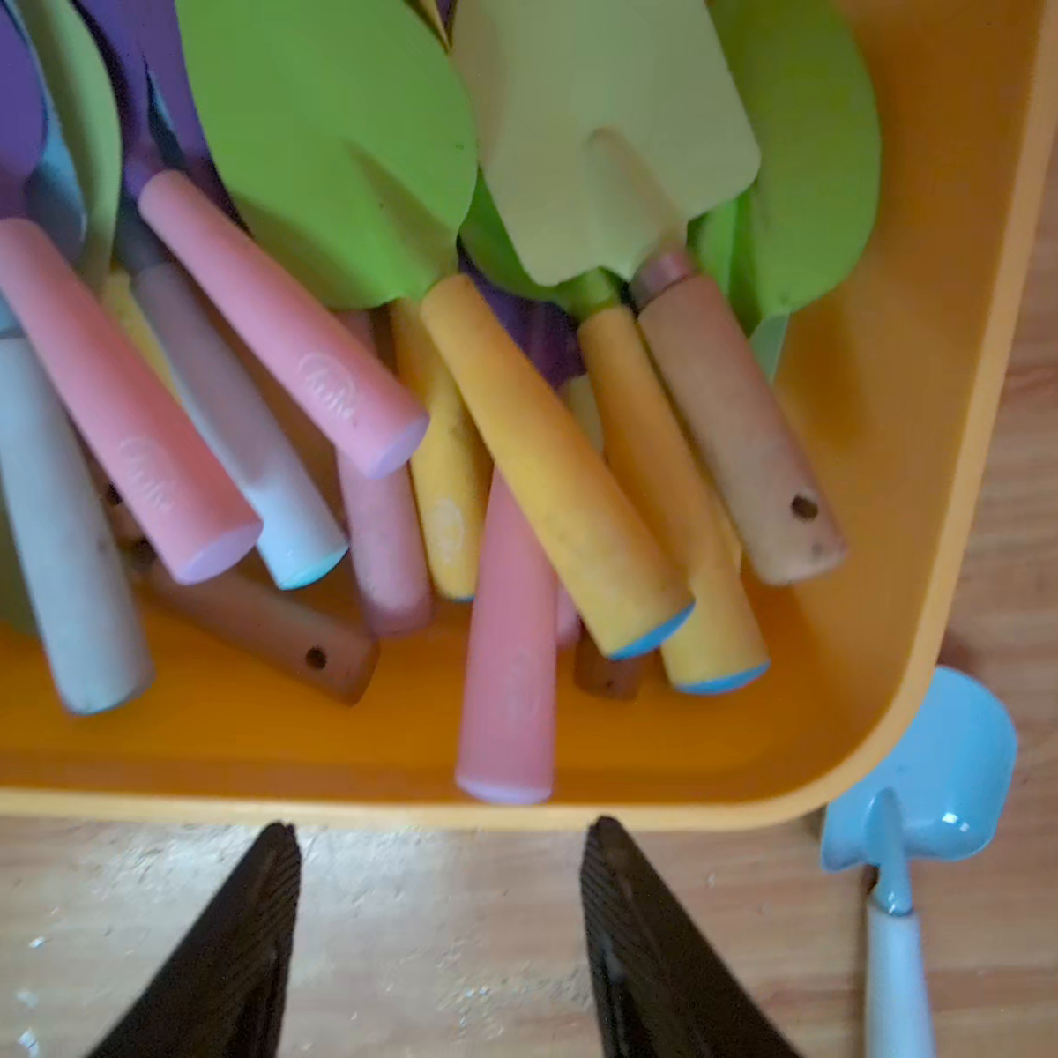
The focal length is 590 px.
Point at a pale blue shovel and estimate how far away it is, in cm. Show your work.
Location: (923, 809)
Edges: (866, 980), (953, 670)
Apparent span = sqrt((953 - 866)^2 + (980 - 670)^2) = 322 px
True span ≈ 13.2 cm
Depth = focal length * true span / apparent span = 590 * 13.2 / 322 = 24.2 cm
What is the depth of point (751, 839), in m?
0.25
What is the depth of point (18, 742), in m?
0.17
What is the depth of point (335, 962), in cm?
25.1
